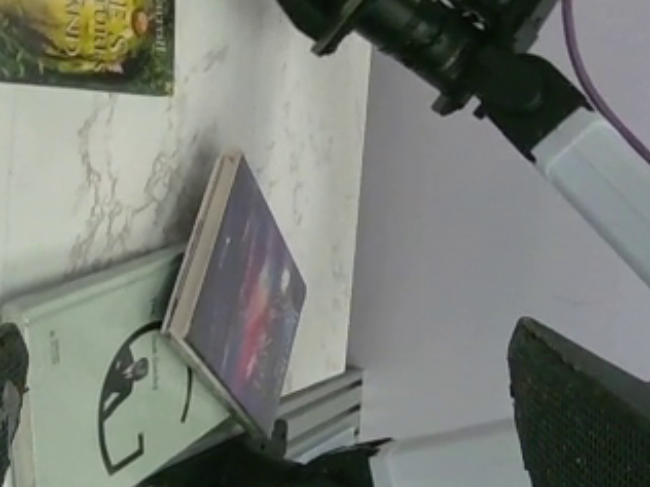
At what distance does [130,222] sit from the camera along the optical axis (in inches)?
21.27

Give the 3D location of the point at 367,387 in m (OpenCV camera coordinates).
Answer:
(0.048, 0.170, 0.963)

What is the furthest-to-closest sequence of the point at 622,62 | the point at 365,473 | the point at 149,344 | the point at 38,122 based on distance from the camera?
the point at 622,62, the point at 365,473, the point at 149,344, the point at 38,122

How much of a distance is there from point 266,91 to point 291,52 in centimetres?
6.0

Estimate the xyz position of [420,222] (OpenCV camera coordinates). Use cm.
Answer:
(10.6, -2.3, 92.1)

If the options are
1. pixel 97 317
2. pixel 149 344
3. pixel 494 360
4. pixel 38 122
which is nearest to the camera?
pixel 38 122

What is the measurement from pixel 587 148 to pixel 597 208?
0.134ft

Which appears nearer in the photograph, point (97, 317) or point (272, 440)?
point (97, 317)

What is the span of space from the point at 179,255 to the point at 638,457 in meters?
0.489

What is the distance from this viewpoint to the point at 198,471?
0.627m

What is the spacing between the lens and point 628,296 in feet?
2.766

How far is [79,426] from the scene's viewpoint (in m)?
0.484

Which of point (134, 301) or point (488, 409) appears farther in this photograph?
point (488, 409)

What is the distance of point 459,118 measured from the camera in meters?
0.899

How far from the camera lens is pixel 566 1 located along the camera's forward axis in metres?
0.752

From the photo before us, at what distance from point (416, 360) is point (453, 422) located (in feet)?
0.260

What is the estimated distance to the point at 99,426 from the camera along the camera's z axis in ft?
1.640

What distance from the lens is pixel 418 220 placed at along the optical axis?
0.922 metres

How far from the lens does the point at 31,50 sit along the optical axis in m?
0.422

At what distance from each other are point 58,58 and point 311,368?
47.7 centimetres

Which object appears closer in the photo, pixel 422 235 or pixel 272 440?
pixel 272 440

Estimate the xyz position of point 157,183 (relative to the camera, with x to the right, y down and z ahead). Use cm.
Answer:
(-11.9, -4.2, 56.3)

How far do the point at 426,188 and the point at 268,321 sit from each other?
32.5 cm
